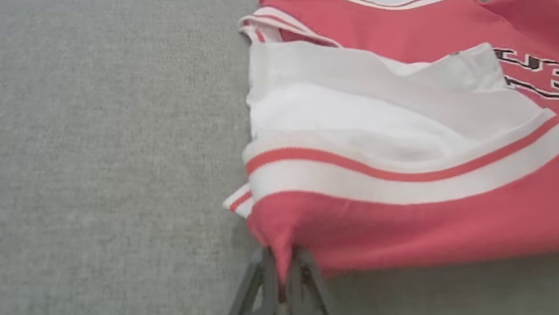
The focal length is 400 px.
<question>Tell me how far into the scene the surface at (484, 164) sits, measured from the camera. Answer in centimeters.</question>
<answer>14.8 centimeters.</answer>
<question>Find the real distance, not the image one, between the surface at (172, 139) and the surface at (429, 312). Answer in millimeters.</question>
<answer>119 millimeters.</answer>
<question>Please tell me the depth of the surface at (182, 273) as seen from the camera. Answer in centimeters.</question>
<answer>12.4 centimeters.</answer>
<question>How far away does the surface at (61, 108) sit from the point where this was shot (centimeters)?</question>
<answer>17.3 centimeters.</answer>
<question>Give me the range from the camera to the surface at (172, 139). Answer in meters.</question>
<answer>0.168 meters.</answer>
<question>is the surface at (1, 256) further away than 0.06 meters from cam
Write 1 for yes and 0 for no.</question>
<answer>1</answer>
